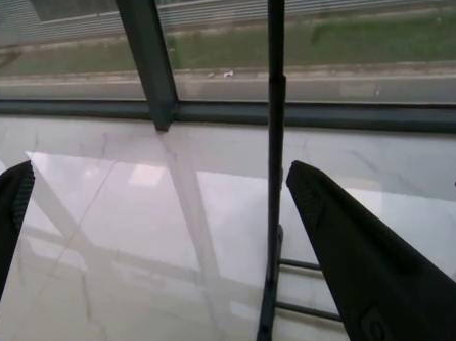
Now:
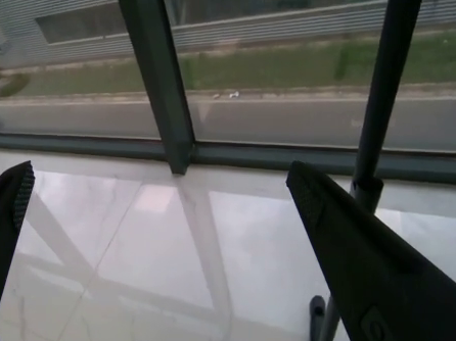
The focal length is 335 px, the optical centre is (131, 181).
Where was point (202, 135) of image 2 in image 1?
[185, 95]
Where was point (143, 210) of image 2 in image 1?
[129, 164]
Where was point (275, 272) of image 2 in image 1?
[243, 211]
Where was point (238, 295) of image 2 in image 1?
[209, 230]
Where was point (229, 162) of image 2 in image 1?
[208, 122]
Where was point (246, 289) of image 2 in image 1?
[217, 225]
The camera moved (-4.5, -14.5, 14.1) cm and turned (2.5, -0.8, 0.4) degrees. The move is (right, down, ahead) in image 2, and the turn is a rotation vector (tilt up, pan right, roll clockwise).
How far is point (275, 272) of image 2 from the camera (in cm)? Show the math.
Match in image 1: (243, 211)
Lens distortion: small
Without the rotation = (243, 211) rotated by (-2.5, 0.8, -0.4) degrees = (249, 225)
Parallax in y = 225 - 272 = -47 px
Pixels from centre = 225 - 181 = 44 px
Depth = (focal length × move down - pixels from centre × move ahead) / parallax = (335 × (-14.5) - 44 × 14.1) / (-47) = (-4857.5 - 620.4) / (-47) = -5477.9 / (-47) = 116.6 cm
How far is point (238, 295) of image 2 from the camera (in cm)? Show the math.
Match in image 1: (209, 230)
Lens distortion: small
Without the rotation = (209, 230) rotated by (-2.5, 0.8, -0.4) degrees = (215, 245)
Parallax in y = 245 - 295 = -50 px
Pixels from centre = 245 - 181 = 64 px
Depth = (focal length × move down - pixels from centre × move ahead) / parallax = (335 × (-14.5) - 64 × 14.1) / (-50) = (-4857.5 - 902.4) / (-50) = -5759.9 / (-50) = 115.2 cm
